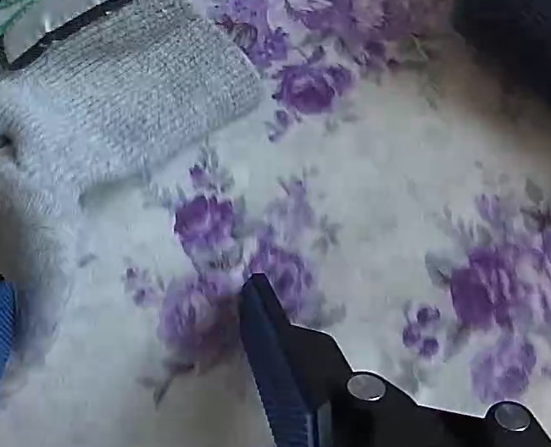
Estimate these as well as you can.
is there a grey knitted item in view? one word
Yes
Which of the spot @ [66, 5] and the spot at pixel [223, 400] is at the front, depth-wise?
The spot at pixel [223, 400]
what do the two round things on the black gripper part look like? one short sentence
They look like shiny silver screw or bolt heads.
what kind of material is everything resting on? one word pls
Fabric
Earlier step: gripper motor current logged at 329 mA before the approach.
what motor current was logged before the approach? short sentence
The gripper motor current was logged at 329 mA.
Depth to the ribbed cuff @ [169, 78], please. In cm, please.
14.3 cm
